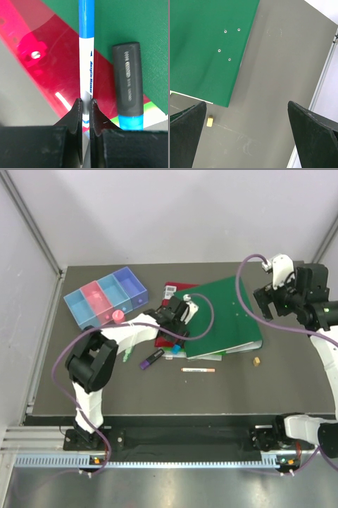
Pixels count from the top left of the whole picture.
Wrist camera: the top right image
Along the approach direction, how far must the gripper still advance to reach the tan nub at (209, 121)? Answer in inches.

3.1 inches

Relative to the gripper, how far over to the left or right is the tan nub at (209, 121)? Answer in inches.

Left by 4.1 inches

